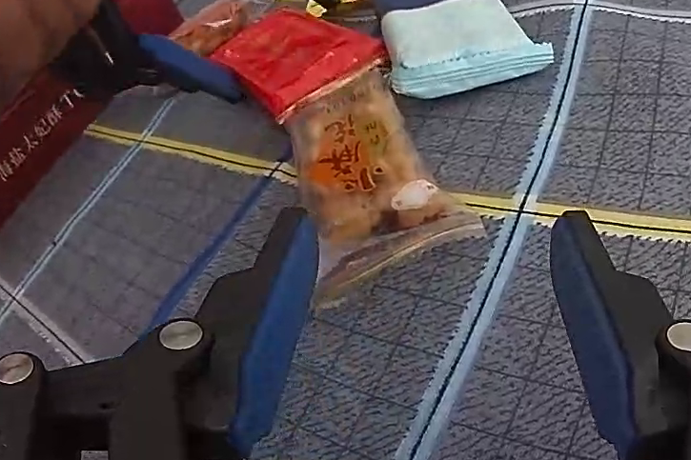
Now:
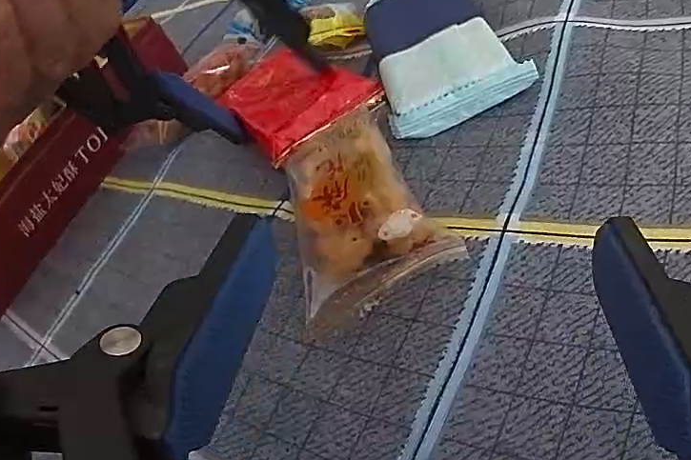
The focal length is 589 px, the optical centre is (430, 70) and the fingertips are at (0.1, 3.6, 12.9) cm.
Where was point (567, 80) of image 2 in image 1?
[587, 64]
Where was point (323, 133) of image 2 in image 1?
[330, 93]
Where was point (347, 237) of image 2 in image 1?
[356, 204]
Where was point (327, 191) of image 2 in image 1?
[336, 155]
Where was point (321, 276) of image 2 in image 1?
[326, 243]
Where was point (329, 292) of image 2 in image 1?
[333, 262]
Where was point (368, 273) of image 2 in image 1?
[375, 243]
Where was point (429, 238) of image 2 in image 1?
[442, 212]
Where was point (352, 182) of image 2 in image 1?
[363, 147]
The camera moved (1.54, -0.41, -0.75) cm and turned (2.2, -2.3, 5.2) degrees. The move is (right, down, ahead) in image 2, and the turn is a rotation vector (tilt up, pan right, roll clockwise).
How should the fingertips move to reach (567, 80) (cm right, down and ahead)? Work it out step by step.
Match in image 1: (587, 64)
Lens distortion: small
Corrected for the turn = (587, 64) rotated by (-2.2, 2.3, -5.2) degrees = (612, 71)
Shift in x = 612 − 567 = 45 px
Pixels from centre = 612 − 430 = 182 px
Depth = (focal length × move right − pixels from centre × move ahead) / shift = (589 × 1.54 − 182 × (-0.75)) / 45 = (907.06 − (-136.5)) / 45 = 1043.56 / 45 = 23.2 cm
Right of the camera = (x − centre x) × depth / focal length = (567 − 430) × 23.2 / 589 = 5.4 cm
Down from the camera = (y − centre y) × depth / focal length = (80 − 70) × 23.2 / 589 = 0.4 cm
Offset = (right, down, depth) − fingertips = (5.4, 0.4, 23.2) − (0.1, 3.6, 12.9) = (5.3, -3.2, 10.3) cm
Between the fingers? no
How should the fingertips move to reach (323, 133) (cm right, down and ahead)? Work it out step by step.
Match in image 1: (330, 93)
Lens distortion: small
Corrected for the turn = (330, 93) rotated by (-2.2, 2.3, -5.2) degrees = (357, 123)
Shift in x = 357 − 323 = 34 px
Pixels from centre = 357 − 430 = -73 px
Depth = (focal length × move right − pixels from centre × move ahead) / shift = (589 × 1.54 − (-73) × (-0.75)) / 34 = (907.06 − 54.75) / 34 = 852.31 / 34 = 25.1 cm
Right of the camera = (x − centre x) × depth / focal length = (323 − 430) × 25.1 / 589 = -4.6 cm
Down from the camera = (y − centre y) × depth / focal length = (133 − 70) × 25.1 / 589 = 2.7 cm
Offset = (right, down, depth) − fingertips = (-4.6, 2.7, 25.1) − (0.1, 3.6, 12.9) = (-4.7, -0.9, 12.2) cm
Between the fingers? no
